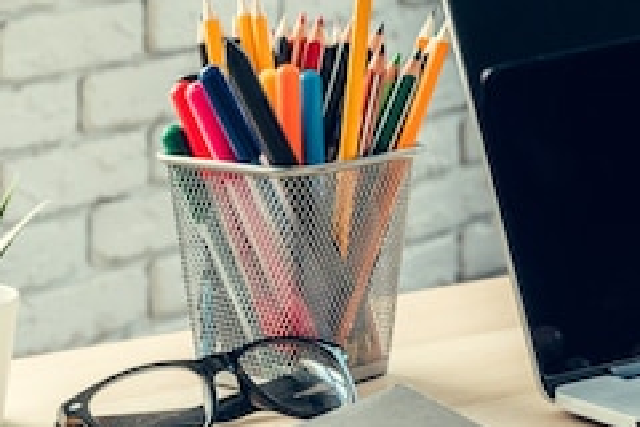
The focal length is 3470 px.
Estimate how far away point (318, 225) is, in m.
1.560
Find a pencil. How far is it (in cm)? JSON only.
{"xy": [358, 57], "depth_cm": 157.3}
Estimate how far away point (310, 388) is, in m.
1.542
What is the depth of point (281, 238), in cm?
155.6
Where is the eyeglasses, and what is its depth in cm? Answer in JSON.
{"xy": [206, 396], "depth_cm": 151.7}
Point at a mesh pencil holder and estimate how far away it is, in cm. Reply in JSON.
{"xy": [294, 252], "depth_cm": 156.0}
